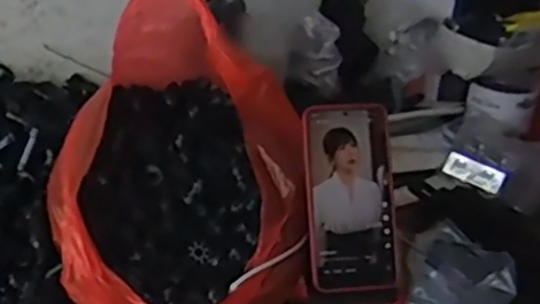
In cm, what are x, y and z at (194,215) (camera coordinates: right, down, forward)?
(-6.5, 5.5, 64.3)

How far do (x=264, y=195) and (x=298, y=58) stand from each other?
12.01 inches

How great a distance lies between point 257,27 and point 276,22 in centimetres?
2.4

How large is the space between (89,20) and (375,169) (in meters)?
0.41

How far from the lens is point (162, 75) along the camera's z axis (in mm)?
757

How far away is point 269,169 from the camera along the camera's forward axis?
67.1 centimetres

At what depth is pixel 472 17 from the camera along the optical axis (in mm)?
999

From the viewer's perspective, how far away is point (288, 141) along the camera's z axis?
0.69 metres

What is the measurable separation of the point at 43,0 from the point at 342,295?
1.541 ft

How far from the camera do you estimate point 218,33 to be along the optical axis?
0.65 meters

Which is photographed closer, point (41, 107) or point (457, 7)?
point (41, 107)

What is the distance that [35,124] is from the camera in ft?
2.41

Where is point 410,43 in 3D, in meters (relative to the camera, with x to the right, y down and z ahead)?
(0.184, -0.142, 0.980)

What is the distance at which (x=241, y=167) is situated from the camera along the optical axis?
0.66 m

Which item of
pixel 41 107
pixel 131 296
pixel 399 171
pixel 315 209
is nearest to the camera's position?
pixel 131 296

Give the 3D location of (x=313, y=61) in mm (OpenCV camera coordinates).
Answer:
(52, -110, 907)

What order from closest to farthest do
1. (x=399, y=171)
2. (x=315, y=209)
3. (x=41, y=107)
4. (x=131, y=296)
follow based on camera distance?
(x=131, y=296)
(x=315, y=209)
(x=41, y=107)
(x=399, y=171)

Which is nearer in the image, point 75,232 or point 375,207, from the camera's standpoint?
point 75,232

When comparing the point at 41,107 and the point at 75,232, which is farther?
the point at 41,107

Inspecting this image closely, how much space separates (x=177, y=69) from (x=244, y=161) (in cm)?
14.4

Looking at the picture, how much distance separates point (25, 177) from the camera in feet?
2.31

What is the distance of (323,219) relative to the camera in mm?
653

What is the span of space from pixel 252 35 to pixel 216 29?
234 millimetres
